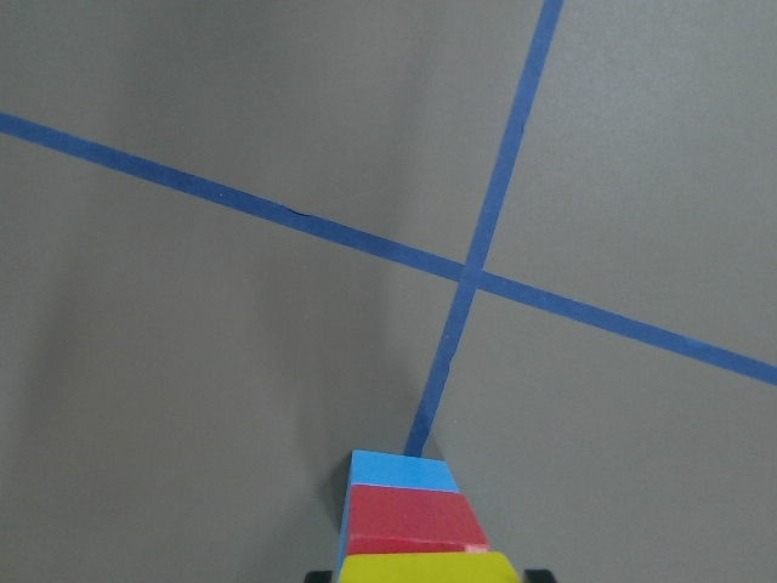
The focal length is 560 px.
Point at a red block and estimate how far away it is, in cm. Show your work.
Position in the image: (392, 519)
Opposite edges: (349, 519), (475, 517)
Size in the image = sqrt((475 - 349)**2 + (519 - 517)**2) = 126 px
Physical size ~ 5.0 cm
Distance = focal length * physical size / size in the image = 560 * 5.0 / 126 = 22.2 cm
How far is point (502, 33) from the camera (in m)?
0.292
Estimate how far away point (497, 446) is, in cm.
29.6
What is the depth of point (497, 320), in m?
0.295
